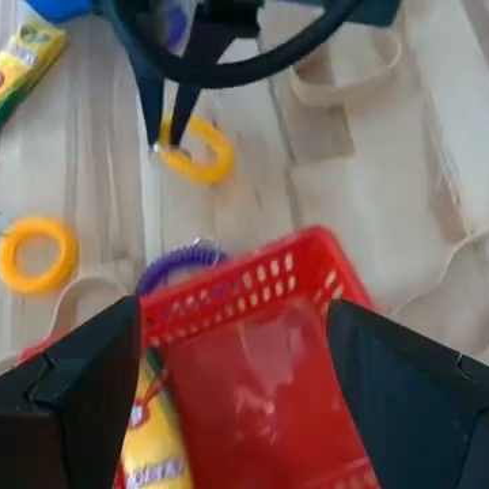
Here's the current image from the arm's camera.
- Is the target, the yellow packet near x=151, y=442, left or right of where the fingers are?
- Easy: left.
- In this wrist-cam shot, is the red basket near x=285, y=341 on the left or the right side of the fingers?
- Going by the photo, right.
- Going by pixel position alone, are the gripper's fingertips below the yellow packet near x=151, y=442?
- No.
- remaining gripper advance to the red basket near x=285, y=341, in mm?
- Around 103 mm to go.
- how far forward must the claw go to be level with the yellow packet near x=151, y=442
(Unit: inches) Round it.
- Around 2 in forward.
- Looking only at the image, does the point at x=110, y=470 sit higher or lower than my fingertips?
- In the image, the point at x=110, y=470 appears lower than the fingertips.
